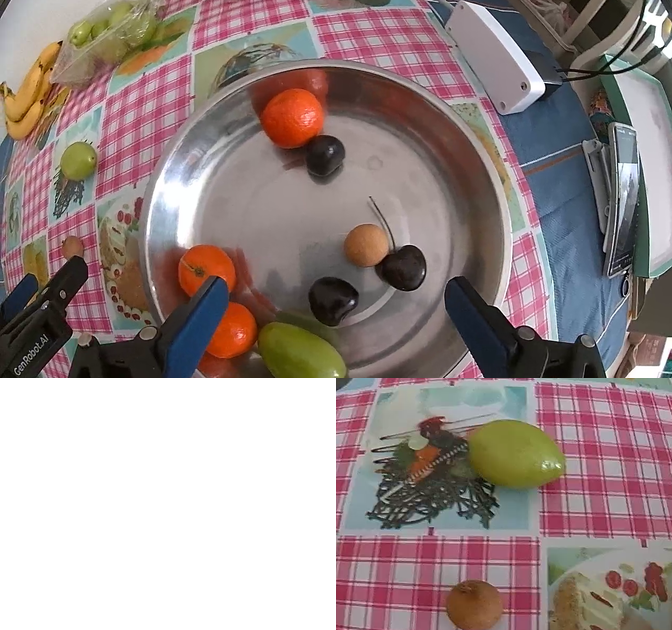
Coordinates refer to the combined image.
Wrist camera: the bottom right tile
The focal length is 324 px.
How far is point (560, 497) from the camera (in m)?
0.192
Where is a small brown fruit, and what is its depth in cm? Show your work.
Pixel: (475, 606)
Endpoints: (449, 619), (499, 593)
Apparent size = sqrt((499 - 449)^2 + (619 - 593)^2) = 56 px
True size ≈ 2.7 cm
Distance = focal length * true size / apparent size = 324 * 2.7 / 56 = 15.6 cm
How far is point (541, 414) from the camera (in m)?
0.213
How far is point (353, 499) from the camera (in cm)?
19.3
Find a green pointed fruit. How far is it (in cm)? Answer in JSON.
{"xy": [517, 455], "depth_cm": 16.5}
